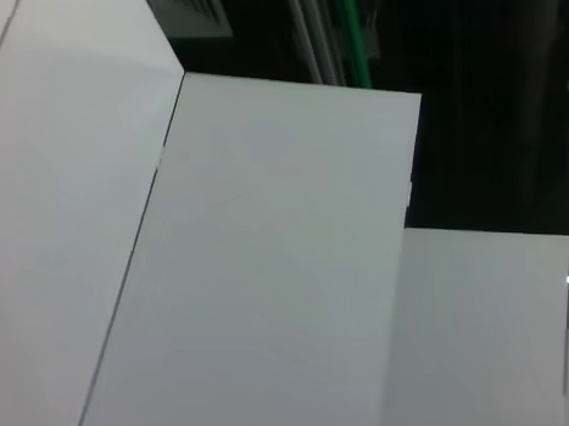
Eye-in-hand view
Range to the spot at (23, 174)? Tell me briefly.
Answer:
0.78 m.
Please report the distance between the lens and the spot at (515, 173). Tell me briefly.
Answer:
Looks like 3.23 m.
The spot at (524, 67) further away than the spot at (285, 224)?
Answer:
yes
